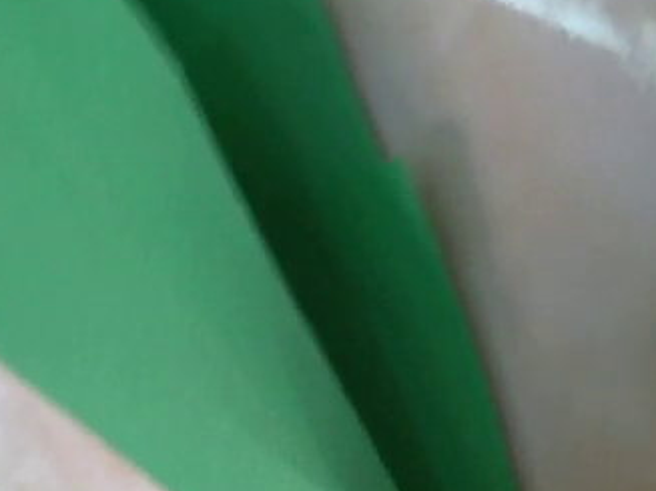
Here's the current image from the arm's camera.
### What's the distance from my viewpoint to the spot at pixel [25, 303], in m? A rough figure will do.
Roughly 0.14 metres

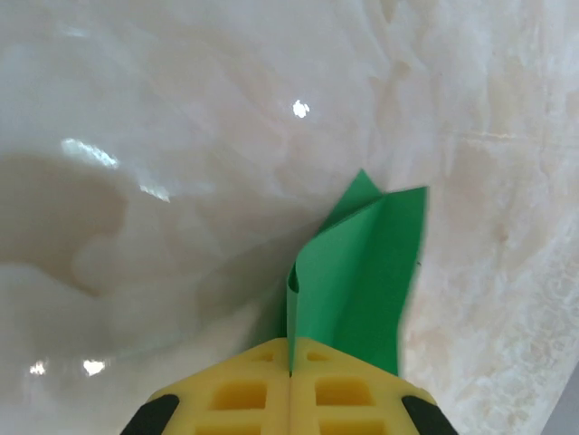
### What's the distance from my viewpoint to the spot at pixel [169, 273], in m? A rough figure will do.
Roughly 0.09 metres

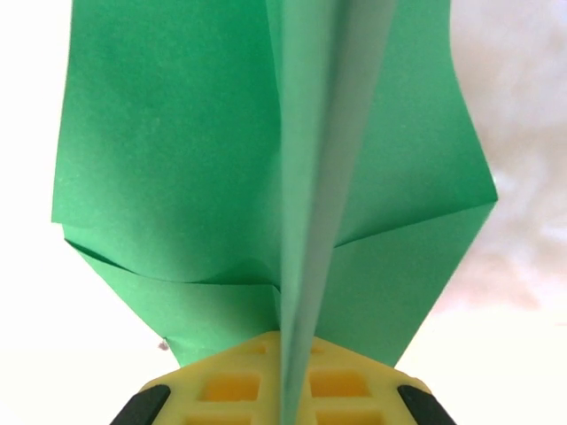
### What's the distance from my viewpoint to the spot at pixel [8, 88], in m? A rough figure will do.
Roughly 0.09 metres

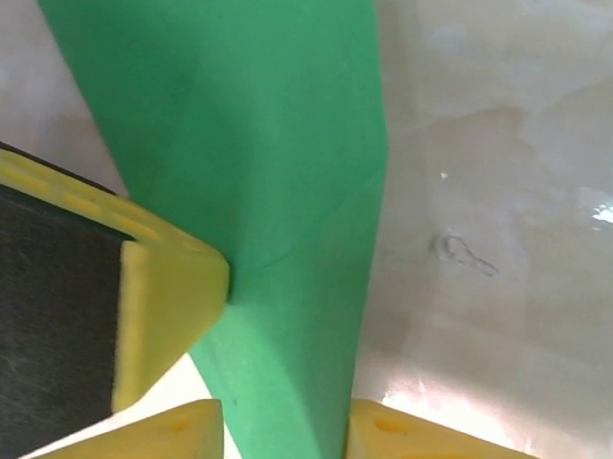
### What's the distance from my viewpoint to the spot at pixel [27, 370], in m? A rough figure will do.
Roughly 0.07 metres

